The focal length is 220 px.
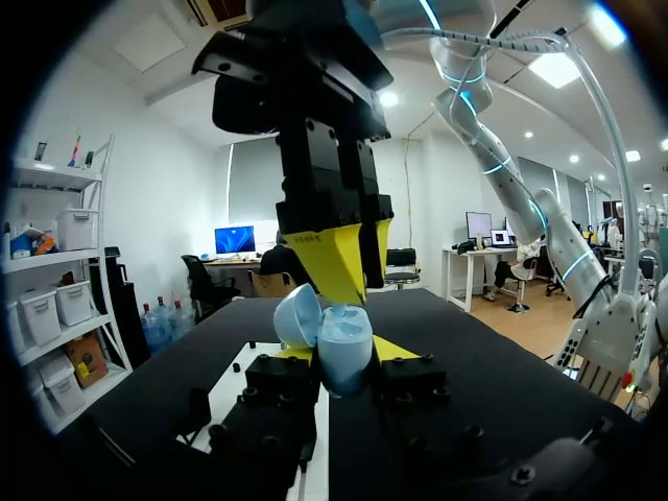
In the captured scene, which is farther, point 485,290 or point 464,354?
point 485,290

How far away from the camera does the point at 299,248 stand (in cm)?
8.3

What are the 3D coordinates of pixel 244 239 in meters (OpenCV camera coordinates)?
(-1.262, -0.191, 2.587)

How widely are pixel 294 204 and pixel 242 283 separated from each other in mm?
2791

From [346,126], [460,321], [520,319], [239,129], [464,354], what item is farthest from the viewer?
[520,319]

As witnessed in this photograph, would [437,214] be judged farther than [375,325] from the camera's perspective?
Yes

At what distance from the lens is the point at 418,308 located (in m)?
0.545

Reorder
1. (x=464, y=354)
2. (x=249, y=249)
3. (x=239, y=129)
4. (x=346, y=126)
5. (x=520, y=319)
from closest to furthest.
(x=346, y=126) < (x=239, y=129) < (x=464, y=354) < (x=520, y=319) < (x=249, y=249)

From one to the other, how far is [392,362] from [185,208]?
2.917 m

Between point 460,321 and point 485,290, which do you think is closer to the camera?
point 460,321

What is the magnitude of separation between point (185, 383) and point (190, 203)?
278.8 cm

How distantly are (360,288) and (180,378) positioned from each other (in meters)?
0.348

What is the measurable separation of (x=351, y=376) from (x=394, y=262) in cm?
201.6

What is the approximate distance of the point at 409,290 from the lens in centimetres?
73.3

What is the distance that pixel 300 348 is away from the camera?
10.0 cm

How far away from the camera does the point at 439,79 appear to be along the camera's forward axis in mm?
1467

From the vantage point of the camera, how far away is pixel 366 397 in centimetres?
23.2

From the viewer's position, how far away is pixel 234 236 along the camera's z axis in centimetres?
256.3

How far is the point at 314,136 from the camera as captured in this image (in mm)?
70

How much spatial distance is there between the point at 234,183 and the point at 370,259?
10.593 feet

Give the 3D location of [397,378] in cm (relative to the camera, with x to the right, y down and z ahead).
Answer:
(2.0, 4.6, 7.1)

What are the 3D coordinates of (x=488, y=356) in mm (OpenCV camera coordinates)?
(233, 164, 270)

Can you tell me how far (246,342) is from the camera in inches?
15.01
